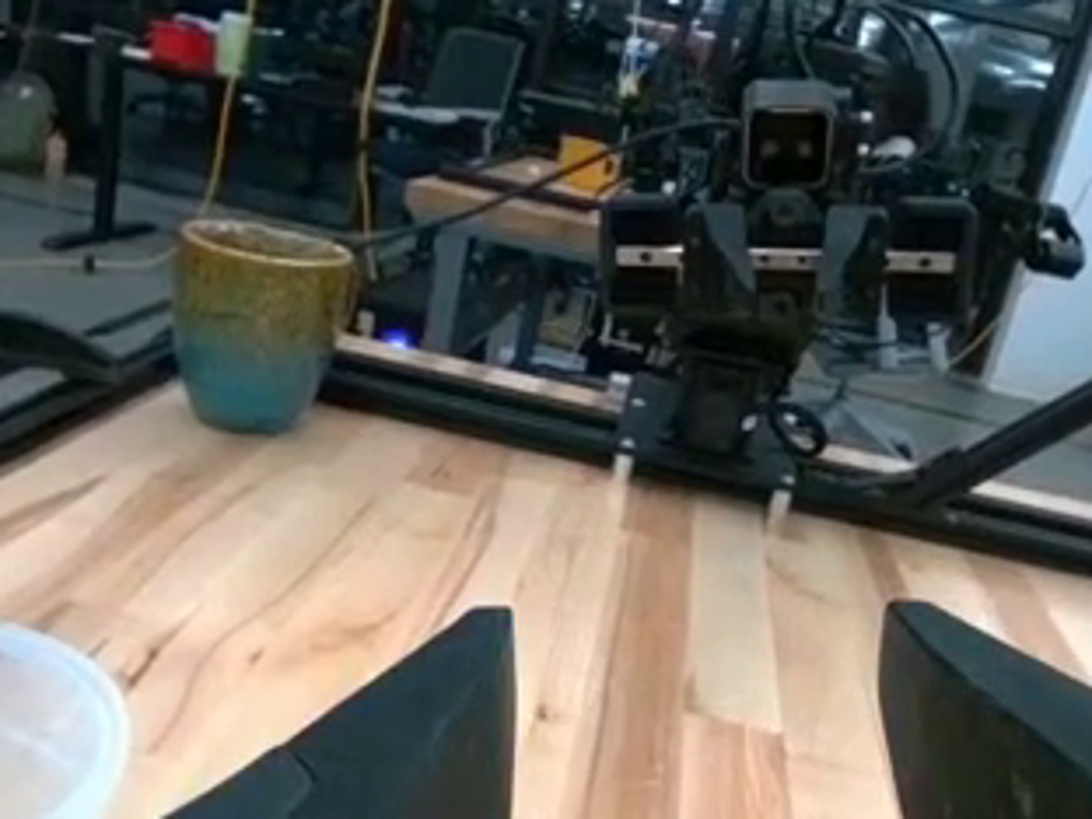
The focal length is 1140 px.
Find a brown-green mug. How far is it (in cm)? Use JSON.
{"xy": [267, 278], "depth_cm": 66.3}
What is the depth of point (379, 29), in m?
3.675
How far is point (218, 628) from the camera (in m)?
0.475
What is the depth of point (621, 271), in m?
0.599
